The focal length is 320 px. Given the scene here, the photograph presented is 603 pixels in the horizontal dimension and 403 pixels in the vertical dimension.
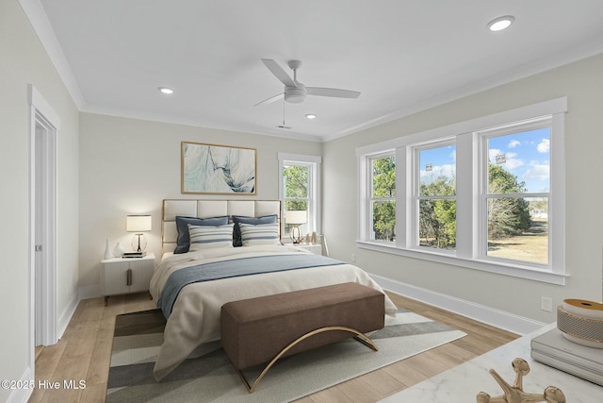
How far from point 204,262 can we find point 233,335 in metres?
1.34

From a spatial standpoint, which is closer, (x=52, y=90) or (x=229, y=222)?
(x=52, y=90)

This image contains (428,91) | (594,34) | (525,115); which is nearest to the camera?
(594,34)

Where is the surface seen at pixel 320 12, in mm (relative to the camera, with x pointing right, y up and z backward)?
(133, 1300, -2193)

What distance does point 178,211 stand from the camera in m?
4.61

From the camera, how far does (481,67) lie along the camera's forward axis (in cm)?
302

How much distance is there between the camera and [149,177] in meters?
4.56

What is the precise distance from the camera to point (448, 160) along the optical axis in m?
3.95

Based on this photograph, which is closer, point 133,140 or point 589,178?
point 589,178

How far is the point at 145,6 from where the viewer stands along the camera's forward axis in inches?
84.2

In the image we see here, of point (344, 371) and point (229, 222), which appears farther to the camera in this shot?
point (229, 222)

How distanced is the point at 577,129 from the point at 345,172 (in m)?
3.20

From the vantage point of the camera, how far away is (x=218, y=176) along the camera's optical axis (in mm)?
5035

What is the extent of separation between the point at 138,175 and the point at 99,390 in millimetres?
2995

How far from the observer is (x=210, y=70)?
10.2 ft

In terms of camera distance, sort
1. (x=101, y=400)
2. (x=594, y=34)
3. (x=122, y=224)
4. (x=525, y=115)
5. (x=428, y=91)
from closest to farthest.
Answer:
(x=101, y=400) < (x=594, y=34) < (x=525, y=115) < (x=428, y=91) < (x=122, y=224)

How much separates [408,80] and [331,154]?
2.59 m

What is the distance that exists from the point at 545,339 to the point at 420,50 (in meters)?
2.48

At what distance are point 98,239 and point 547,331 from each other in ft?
15.6

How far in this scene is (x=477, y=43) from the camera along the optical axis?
2.59 m

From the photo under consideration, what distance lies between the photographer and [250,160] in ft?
17.4

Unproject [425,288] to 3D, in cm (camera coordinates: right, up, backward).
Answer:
(157, -110, -403)

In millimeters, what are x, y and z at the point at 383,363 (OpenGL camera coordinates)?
(648, -1274, -2500)
